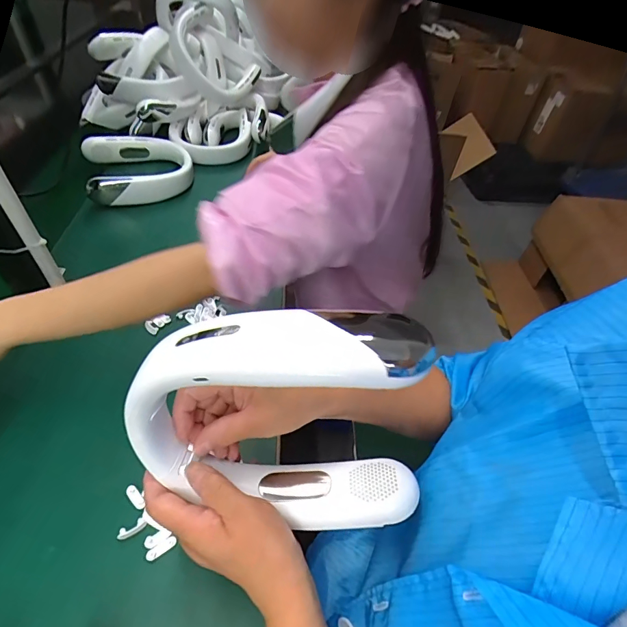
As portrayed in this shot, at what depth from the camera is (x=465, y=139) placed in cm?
162.0

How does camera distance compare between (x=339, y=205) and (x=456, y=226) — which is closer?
(x=339, y=205)

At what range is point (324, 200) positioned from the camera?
17.20 inches

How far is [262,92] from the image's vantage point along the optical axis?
102.5cm

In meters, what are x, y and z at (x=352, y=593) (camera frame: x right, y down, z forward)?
(0.040, 0.291, 0.404)

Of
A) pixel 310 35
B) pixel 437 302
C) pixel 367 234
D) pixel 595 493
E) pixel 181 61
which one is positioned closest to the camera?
pixel 595 493

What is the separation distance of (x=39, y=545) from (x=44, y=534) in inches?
0.42

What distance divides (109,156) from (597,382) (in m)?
0.919

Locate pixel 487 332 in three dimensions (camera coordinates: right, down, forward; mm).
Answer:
(746, 81, 1670)

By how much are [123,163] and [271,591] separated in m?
0.861

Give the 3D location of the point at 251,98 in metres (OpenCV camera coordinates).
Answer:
(-0.152, -0.528, 0.953)

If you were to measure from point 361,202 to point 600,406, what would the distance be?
0.346 metres

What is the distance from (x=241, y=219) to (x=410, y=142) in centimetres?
22.8

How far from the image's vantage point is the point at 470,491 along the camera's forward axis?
0.903ft

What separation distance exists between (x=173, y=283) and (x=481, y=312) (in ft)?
5.423

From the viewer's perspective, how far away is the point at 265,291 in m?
0.446

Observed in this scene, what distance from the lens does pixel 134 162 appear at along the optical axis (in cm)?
85.1

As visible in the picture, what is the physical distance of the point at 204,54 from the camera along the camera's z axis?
907 millimetres

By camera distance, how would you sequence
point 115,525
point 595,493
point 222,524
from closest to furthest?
point 595,493 < point 222,524 < point 115,525

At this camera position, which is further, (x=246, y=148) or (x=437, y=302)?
(x=437, y=302)

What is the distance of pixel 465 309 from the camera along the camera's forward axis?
174.1 centimetres

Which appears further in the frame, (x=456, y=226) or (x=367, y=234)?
(x=456, y=226)

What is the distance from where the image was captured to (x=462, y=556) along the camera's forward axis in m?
0.250
